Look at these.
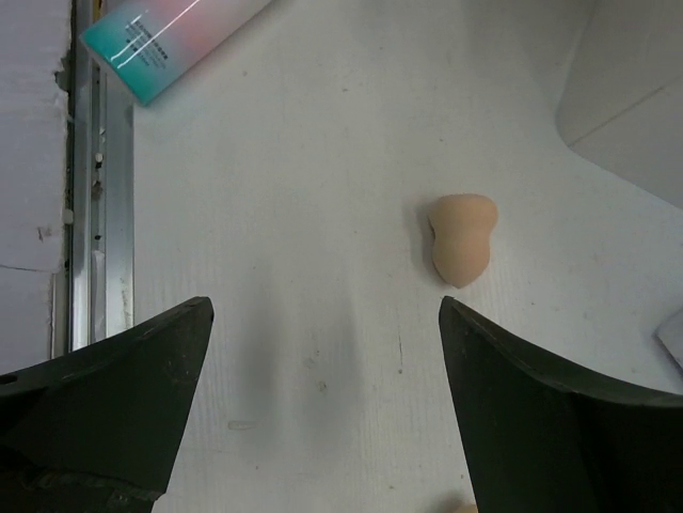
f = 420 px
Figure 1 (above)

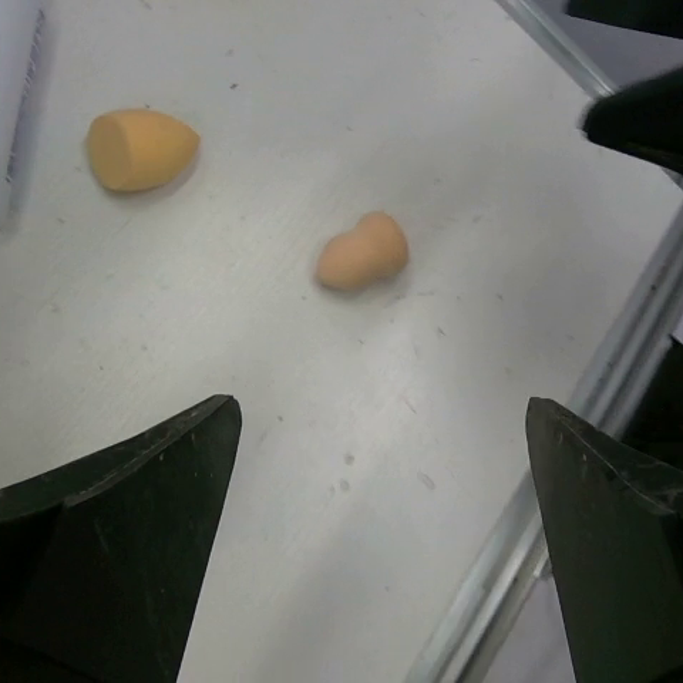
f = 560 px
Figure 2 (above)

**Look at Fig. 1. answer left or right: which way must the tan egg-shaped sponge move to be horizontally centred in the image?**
left

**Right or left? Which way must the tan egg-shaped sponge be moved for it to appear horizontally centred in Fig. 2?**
right

